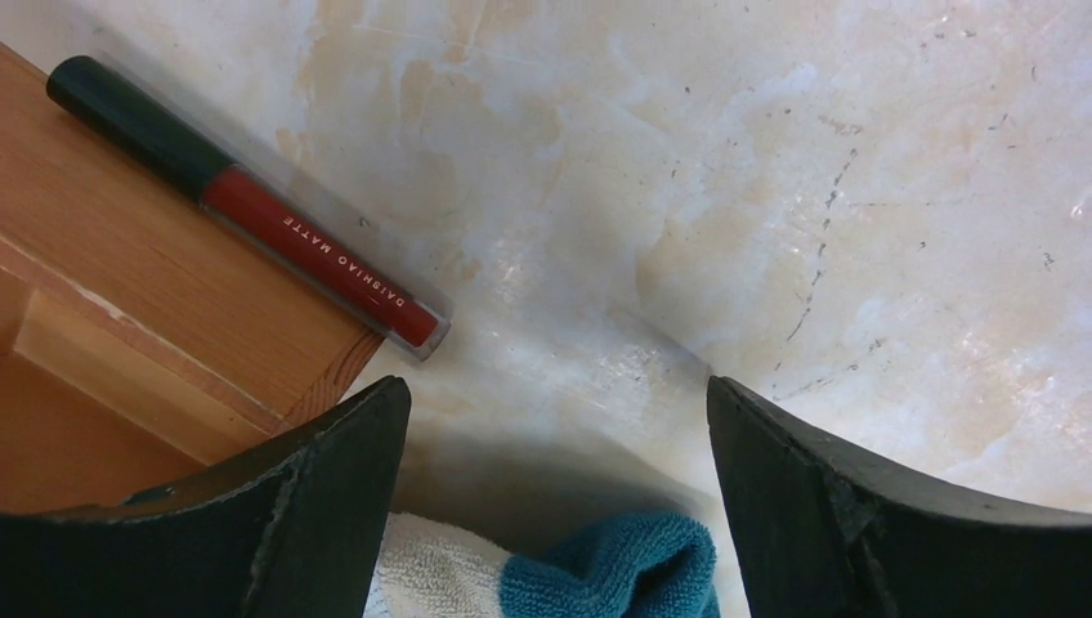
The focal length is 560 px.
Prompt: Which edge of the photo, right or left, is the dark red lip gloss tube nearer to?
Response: left

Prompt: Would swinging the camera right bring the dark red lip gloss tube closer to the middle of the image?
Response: no

